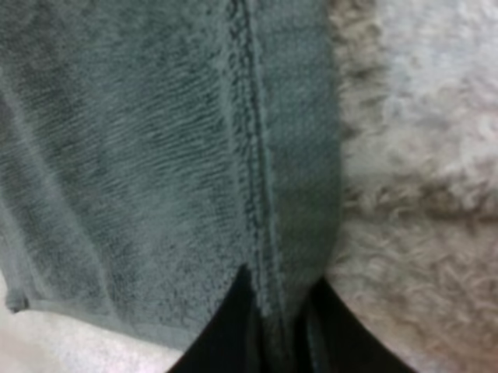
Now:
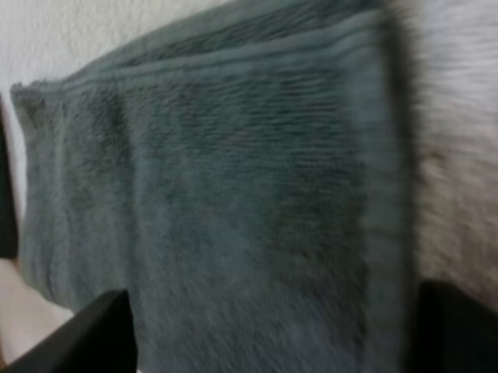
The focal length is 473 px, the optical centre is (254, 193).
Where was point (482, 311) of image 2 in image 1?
on the gripper
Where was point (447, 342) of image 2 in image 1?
on the gripper
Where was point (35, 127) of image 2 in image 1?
out of view
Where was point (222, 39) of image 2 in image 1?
out of view
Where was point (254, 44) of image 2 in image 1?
out of view
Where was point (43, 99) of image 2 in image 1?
out of view
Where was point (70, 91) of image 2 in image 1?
out of view
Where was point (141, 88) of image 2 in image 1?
out of view
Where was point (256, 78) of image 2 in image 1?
out of view
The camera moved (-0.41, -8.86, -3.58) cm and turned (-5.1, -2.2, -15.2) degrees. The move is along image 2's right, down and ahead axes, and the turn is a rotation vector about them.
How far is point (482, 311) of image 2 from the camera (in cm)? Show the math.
Match in image 1: it moves with the camera, so can't triangulate
Depth: about 8.6 cm
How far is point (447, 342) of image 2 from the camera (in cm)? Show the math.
Match in image 1: it moves with the camera, so can't triangulate
Depth: about 9.2 cm
